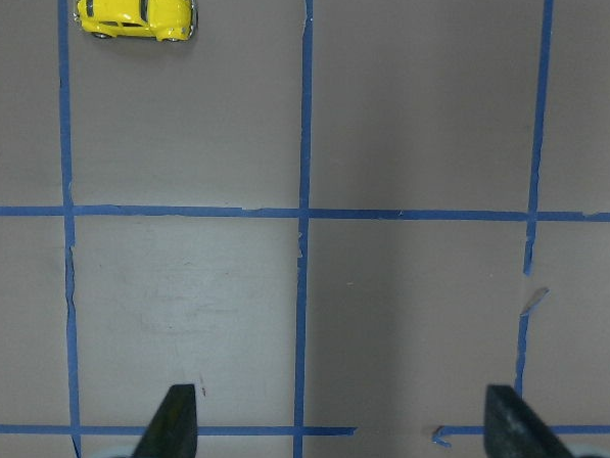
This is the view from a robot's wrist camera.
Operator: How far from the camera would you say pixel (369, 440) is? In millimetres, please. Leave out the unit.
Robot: 525
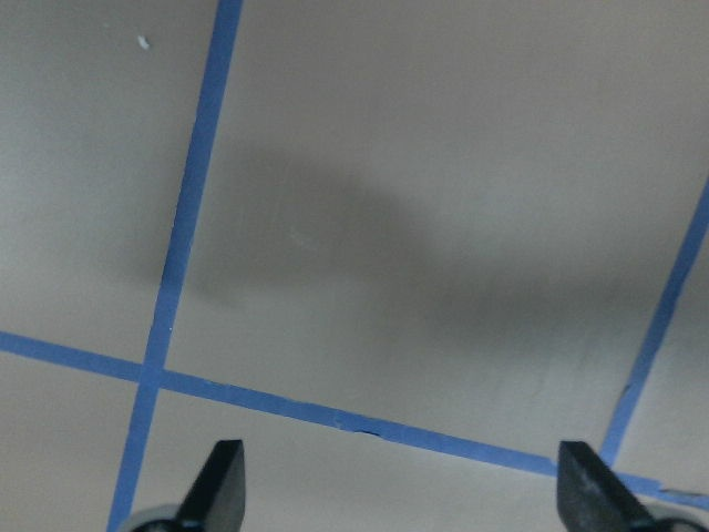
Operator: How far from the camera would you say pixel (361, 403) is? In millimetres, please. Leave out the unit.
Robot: 255
